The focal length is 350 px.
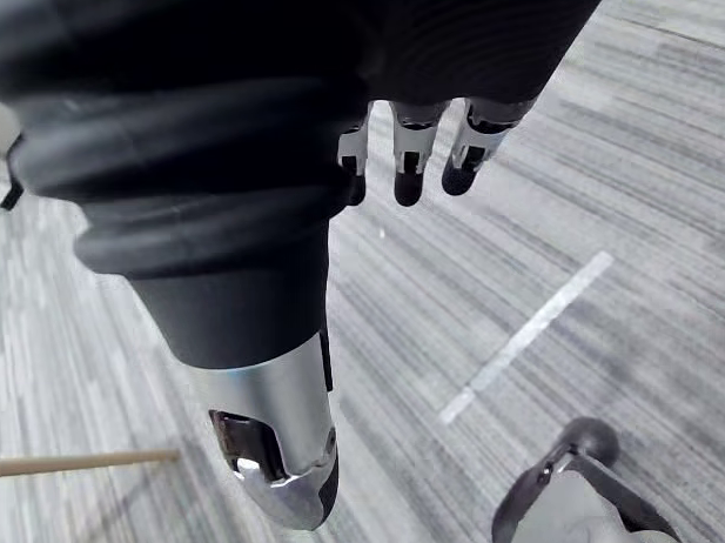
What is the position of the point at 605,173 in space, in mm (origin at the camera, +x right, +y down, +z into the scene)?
(356, -144, 545)

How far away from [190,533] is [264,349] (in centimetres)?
76.5

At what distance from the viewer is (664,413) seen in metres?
0.42

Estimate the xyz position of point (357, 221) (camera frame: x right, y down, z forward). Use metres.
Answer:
(-0.011, -0.099, 0.708)

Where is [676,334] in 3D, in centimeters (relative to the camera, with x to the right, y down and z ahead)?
(37.7, 7.6, 44.1)

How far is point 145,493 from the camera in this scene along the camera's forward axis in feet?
2.26

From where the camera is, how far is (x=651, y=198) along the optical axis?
50.9cm

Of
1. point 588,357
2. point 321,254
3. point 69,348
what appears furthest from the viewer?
point 69,348

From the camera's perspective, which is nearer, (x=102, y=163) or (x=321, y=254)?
(x=102, y=163)

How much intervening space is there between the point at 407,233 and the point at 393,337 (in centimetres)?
19.2

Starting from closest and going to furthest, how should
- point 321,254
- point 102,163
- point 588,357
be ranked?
point 102,163 < point 321,254 < point 588,357

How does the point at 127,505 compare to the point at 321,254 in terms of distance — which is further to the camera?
the point at 127,505

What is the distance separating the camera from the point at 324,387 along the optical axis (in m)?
0.08

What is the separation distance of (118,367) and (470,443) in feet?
2.83

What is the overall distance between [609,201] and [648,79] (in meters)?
0.21

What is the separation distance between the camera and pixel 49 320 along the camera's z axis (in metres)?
1.10

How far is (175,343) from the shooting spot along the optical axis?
6.1cm

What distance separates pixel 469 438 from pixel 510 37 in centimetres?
50.2

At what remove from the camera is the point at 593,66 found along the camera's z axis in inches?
24.12

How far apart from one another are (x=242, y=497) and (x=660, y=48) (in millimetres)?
998

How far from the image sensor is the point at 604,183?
0.54m

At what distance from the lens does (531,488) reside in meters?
0.41
